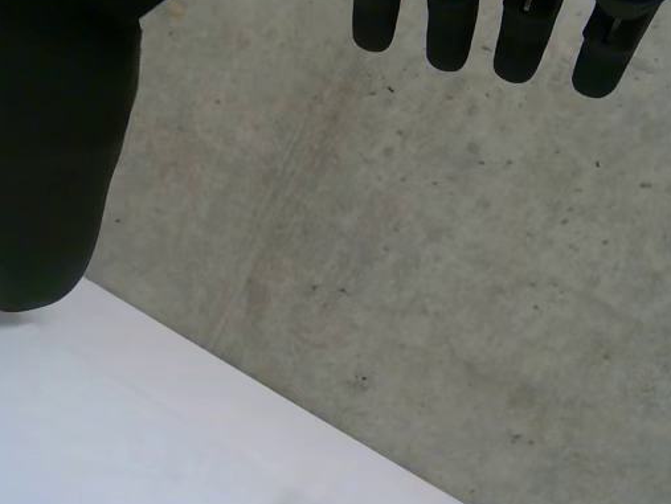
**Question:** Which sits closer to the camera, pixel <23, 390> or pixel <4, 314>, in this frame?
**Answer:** Pixel <23, 390>

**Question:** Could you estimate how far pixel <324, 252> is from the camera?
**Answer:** 69.0 centimeters

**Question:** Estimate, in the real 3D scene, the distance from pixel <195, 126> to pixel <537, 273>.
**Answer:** 49.5 centimeters

